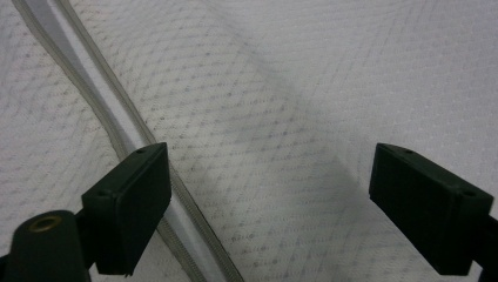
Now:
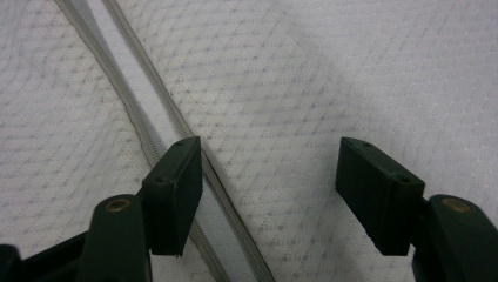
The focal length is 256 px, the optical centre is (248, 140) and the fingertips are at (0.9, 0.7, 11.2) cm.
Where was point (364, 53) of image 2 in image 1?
[319, 75]
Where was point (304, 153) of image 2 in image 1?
[271, 166]
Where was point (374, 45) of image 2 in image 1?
[327, 67]
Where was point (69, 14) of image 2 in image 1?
[55, 55]
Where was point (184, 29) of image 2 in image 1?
[156, 64]
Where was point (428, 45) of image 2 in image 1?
[373, 64]
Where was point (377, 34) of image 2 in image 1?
[329, 57]
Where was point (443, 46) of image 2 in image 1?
[386, 64]
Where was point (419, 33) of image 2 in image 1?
[365, 54]
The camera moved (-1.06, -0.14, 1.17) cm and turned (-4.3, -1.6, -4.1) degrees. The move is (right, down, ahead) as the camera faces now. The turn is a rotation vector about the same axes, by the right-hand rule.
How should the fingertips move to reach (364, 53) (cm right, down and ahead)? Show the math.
Match in image 1: (319, 75)
Lens distortion: small
Without the rotation = (319, 75) rotated by (4.3, 1.6, 4.1) degrees = (334, 59)
Parallax in x = 334 - 364 = -30 px
Pixels from centre = 334 - 248 = 86 px
Depth = (focal length * move right - pixels from centre * move ahead) / parallax = (256 * (-1.06) - 86 * 1.17) / (-30) = (-271.36 - 100.62) / (-30) = -371.98 / (-30) = 12.4 cm
Right of the camera = (x - centre x) * depth / focal length = (364 - 248) * 12.4 / 256 = 5.6 cm
Down from the camera = (y - centre y) * depth / focal length = (53 - 140) * 12.4 / 256 = -4.2 cm
Offset = (right, down, depth) - fingertips = (5.6, -4.2, 12.4) - (0.9, 0.7, 11.2) = (4.7, -4.9, 1.2) cm
Between the fingers? no
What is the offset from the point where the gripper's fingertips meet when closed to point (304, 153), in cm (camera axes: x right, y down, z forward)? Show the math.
Match in image 1: (271, 166)
Lens distortion: small
Without the rotation = (271, 166) rotated by (4.3, 1.6, 4.1) degrees = (277, 149)
Parallax in x = 277 - 304 = -27 px
Pixels from centre = 277 - 248 = 29 px
Depth = (focal length * move right - pixels from centre * move ahead) / parallax = (256 * (-1.06) - 29 * 1.17) / (-27) = (-271.36 - 33.93) / (-27) = -305.29 / (-27) = 11.3 cm
Right of the camera = (x - centre x) * depth / focal length = (304 - 248) * 11.3 / 256 = 2.5 cm
Down from the camera = (y - centre y) * depth / focal length = (153 - 140) * 11.3 / 256 = 0.6 cm
Offset = (right, down, depth) - fingertips = (2.5, 0.6, 11.3) - (0.9, 0.7, 11.2) = (1.6, -0.1, 0.1) cm
Between the fingers? yes
